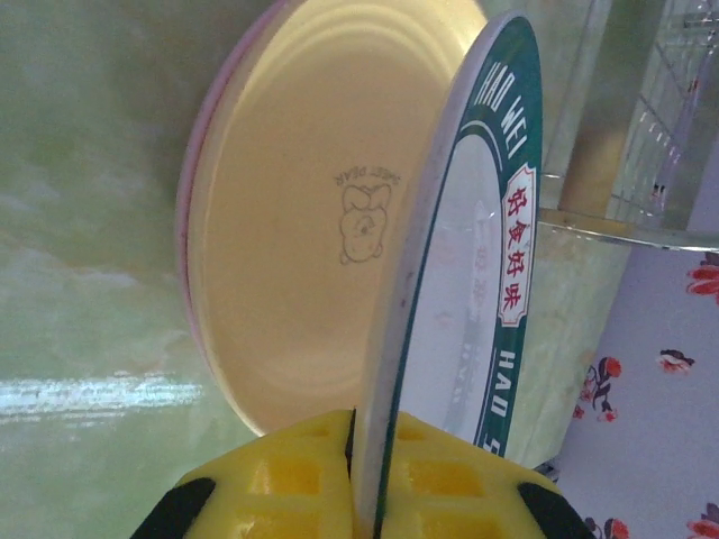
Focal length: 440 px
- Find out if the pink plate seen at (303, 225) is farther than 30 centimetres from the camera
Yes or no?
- No
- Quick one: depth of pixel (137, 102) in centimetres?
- ~13 centimetres
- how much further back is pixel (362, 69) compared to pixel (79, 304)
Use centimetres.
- ~4 centimetres
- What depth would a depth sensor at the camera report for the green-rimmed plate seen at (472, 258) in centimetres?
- ~17 centimetres
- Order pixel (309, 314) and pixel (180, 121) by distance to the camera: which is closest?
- Pixel (180, 121)
